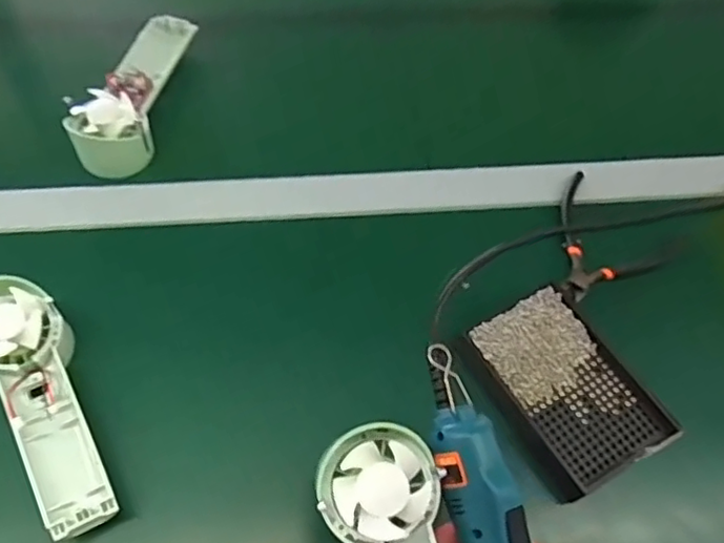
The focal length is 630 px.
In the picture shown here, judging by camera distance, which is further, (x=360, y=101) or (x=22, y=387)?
(x=360, y=101)

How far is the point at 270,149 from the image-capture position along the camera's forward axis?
0.960m

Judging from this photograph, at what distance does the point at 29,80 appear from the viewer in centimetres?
89.5

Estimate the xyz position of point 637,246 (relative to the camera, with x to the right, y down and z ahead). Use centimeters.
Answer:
(21.4, -1.8, 51.7)

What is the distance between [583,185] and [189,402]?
1.528 ft

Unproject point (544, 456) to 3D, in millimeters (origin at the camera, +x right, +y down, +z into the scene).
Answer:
(123, 127, 431)

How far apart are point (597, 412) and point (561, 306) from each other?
81mm

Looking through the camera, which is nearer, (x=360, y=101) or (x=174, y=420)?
(x=174, y=420)

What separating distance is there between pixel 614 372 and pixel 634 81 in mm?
508

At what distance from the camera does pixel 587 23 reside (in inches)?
34.10

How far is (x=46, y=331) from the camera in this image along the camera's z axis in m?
0.412

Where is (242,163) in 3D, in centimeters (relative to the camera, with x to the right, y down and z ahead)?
(-18.6, -16.2, 95.6)

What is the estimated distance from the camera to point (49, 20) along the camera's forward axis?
0.840 meters

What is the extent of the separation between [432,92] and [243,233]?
442 millimetres

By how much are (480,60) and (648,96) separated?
0.231 meters

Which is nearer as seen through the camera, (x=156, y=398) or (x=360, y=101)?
(x=156, y=398)

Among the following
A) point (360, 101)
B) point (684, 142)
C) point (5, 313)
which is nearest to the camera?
point (5, 313)

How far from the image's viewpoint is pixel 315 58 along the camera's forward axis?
2.939 ft

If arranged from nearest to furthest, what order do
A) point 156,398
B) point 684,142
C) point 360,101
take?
point 156,398, point 684,142, point 360,101

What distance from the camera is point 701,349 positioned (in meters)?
0.536

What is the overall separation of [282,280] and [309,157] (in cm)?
35.3

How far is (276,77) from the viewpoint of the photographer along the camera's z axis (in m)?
0.903

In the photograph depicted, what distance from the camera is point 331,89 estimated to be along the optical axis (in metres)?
0.933
